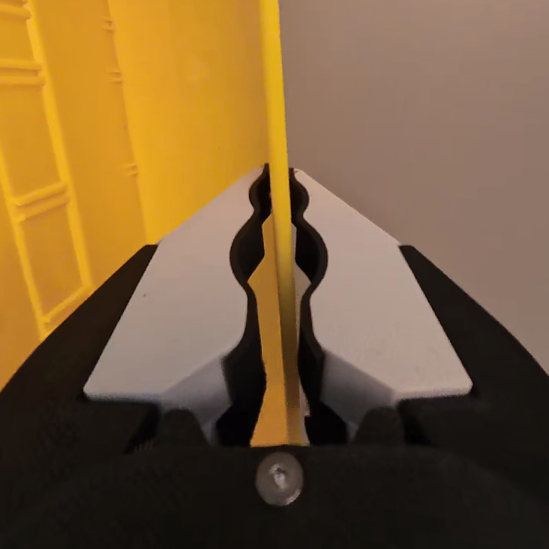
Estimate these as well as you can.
At what distance from the camera does the point at 330,23 appear?
a) 0.071 metres
b) 0.108 metres
c) 0.163 metres
c
Camera-to-point at 385,191 range?
a) 0.195 metres
b) 0.117 metres
c) 0.324 metres
d) 0.070 metres
a
How far from the camera would you say the point at 223,41 is?
a) 0.070 metres
b) 0.046 metres
c) 0.164 metres
d) 0.107 metres
c
please estimate depth for the point at 118,124
a) 0.183 metres
b) 0.395 metres
c) 0.085 metres
a
distance camera the point at 370,333
a) 0.292 metres
b) 0.077 metres
c) 0.149 metres
d) 0.039 metres
b
